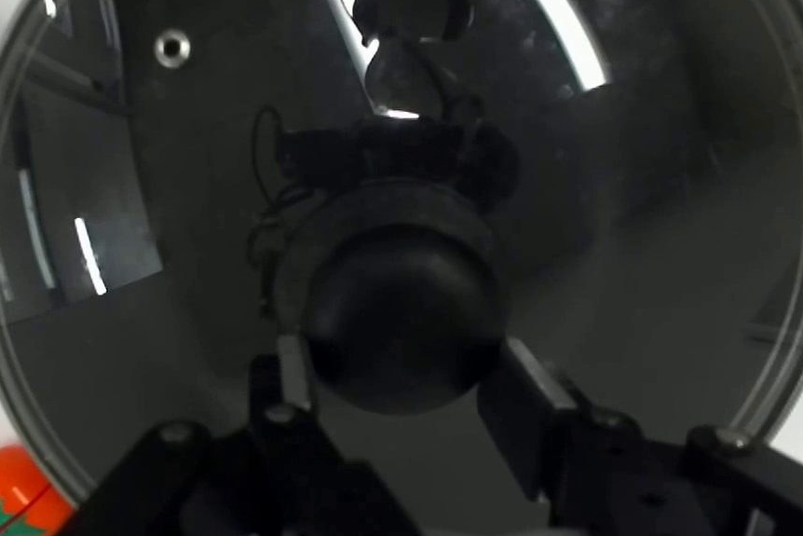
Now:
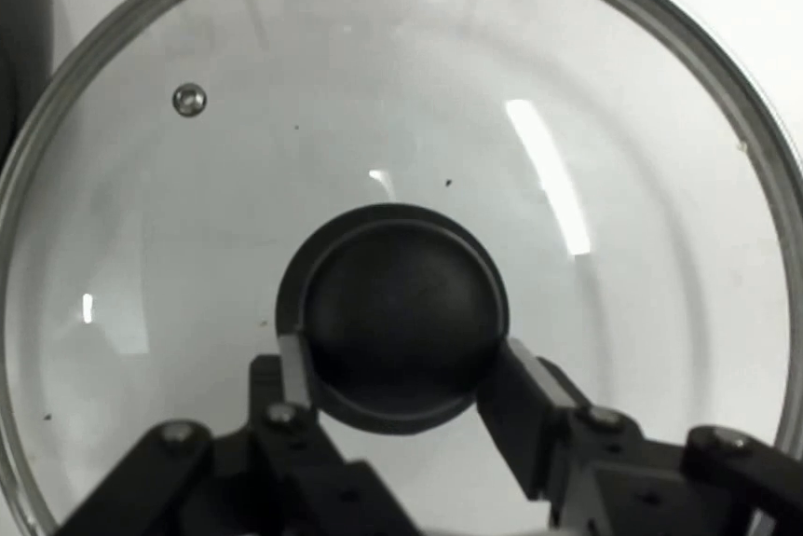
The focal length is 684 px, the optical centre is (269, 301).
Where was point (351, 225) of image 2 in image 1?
moved
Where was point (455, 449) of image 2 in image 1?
out of view
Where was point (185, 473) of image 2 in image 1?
on the gripper
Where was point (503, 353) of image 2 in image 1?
on the gripper
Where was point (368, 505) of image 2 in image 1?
on the gripper
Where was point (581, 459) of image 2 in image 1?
on the gripper
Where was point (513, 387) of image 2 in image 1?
on the gripper
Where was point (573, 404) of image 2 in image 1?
on the gripper
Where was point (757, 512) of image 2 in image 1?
on the gripper
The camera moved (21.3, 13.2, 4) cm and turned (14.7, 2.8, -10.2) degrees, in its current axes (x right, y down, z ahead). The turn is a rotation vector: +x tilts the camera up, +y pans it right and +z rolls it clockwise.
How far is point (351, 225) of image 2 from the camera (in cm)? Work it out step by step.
In image 1: it moved, so can't triangulate
Depth ≈ 16.0 cm
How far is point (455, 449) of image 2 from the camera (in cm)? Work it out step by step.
In image 1: out of view, so can't triangulate
Depth ≈ 25.0 cm
